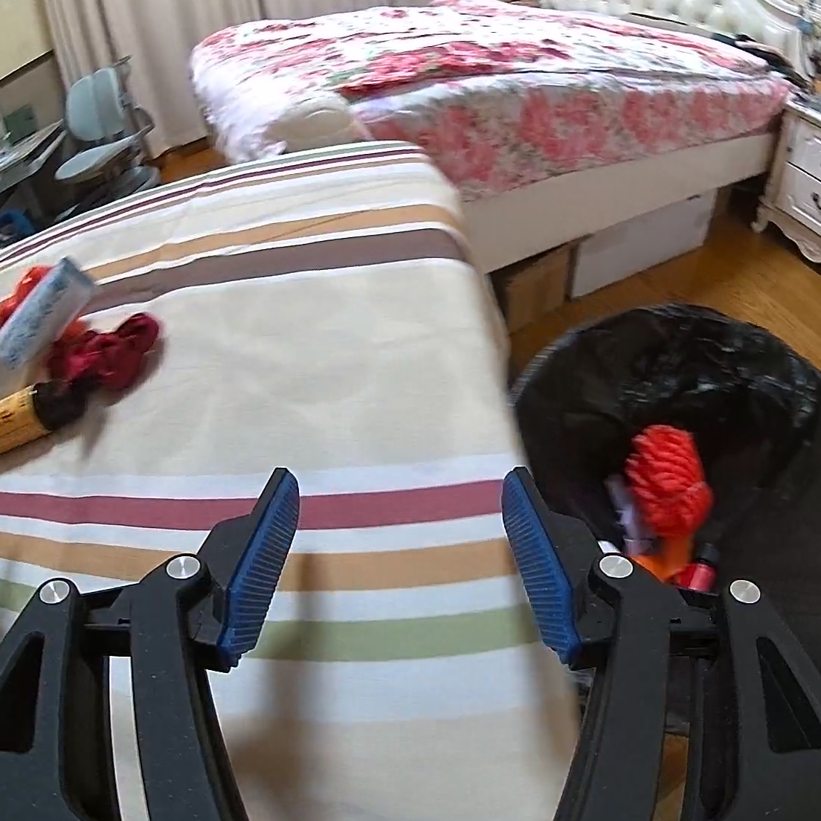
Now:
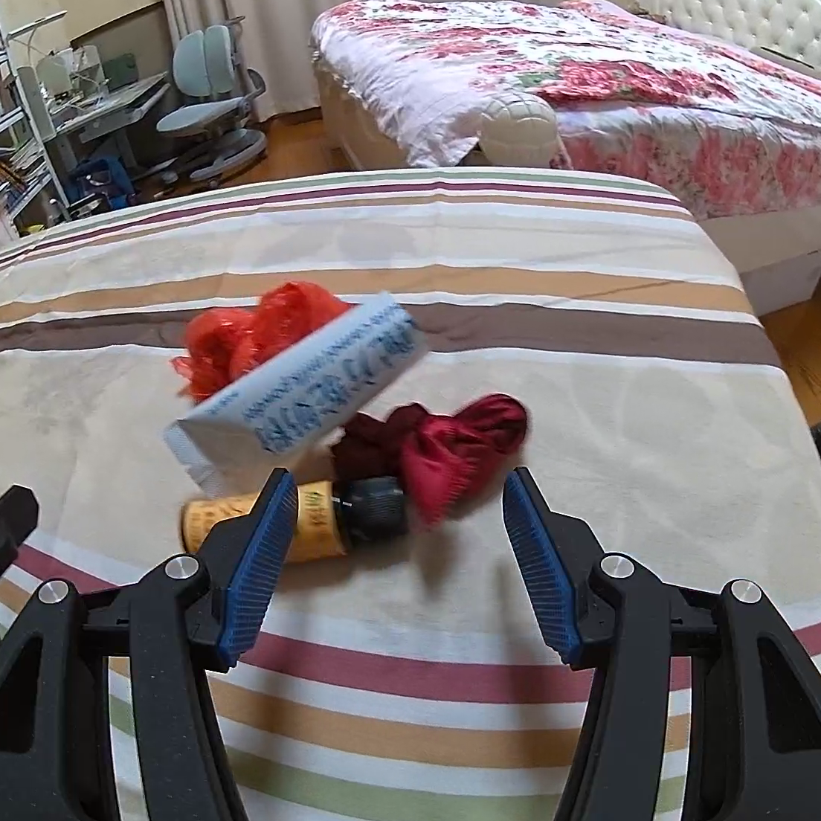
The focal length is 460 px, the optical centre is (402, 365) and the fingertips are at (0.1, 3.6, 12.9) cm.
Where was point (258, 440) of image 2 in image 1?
[4, 365]
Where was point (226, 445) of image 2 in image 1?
out of view
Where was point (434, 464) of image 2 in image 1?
[81, 361]
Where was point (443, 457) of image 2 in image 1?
[86, 354]
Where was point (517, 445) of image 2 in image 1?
[145, 345]
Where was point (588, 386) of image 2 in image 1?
[233, 302]
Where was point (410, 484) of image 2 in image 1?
[69, 374]
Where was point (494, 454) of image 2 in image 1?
[127, 352]
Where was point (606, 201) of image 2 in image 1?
[341, 164]
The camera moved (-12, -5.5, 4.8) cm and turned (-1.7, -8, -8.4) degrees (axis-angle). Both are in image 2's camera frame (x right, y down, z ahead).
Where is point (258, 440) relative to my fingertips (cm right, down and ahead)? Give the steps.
Match in image 1: (4, 365)
Lens distortion: too large to triangulate
Depth ≈ 13.7 cm
Right of the camera ≈ -4.5 cm
Down from the camera ≈ 2.4 cm
Offset = (right, down, depth) - fingertips = (-4.5, 2.4, 13.7) - (0.1, 3.6, 12.9) = (-4.6, -1.2, 0.8) cm
Would closing now pinch that exact spot? maybe
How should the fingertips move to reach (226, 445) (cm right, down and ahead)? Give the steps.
Match in image 1: out of view, so can't triangulate
Depth ≈ 14.1 cm
Right of the camera ≈ -5.8 cm
Down from the camera ≈ 2.6 cm
Offset = (right, down, depth) - fingertips = (-5.8, 2.6, 14.1) - (0.1, 3.6, 12.9) = (-5.9, -1.0, 1.2) cm
Would closing now pinch that exact spot? no
